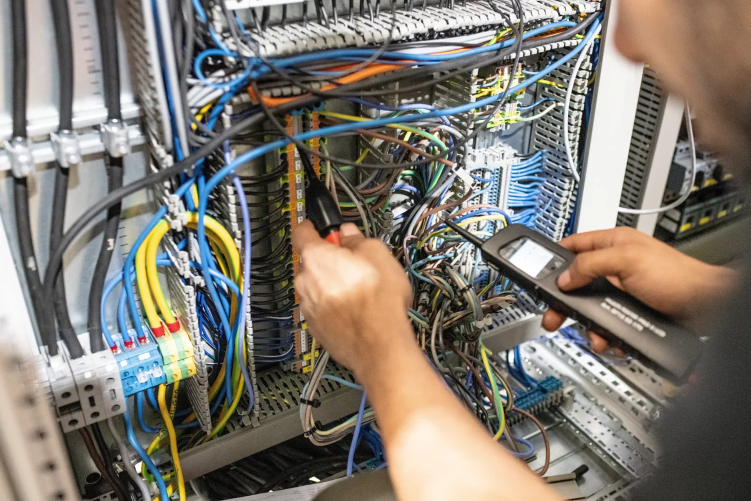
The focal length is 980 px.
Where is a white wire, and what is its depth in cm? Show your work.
Location: (568, 105)
Opposite edges: (574, 179), (601, 24)
Apparent size = sqrt((601 - 574)^2 + (179 - 24)^2) = 157 px
Real size ≈ 17.8 cm
Distance = focal length * real size / apparent size = 980 * 17.8 / 157 = 111.1 cm
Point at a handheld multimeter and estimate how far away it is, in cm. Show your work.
Location: (589, 300)
Opposite edges: (447, 221), (693, 365)
Apparent size = sqrt((693 - 447)^2 + (365 - 221)^2) = 285 px
Real size ≈ 28.4 cm
Distance = focal length * real size / apparent size = 980 * 28.4 / 285 = 97.7 cm
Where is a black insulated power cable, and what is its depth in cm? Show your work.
Location: (216, 144)
Opposite edges: (51, 256), (592, 16)
Apparent size = sqrt((592 - 51)^2 + (256 - 16)^2) = 592 px
Real size ≈ 55.9 cm
Distance = focal length * real size / apparent size = 980 * 55.9 / 592 = 92.5 cm
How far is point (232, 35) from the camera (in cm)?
87.7
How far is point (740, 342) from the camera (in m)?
0.657
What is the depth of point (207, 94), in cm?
89.3
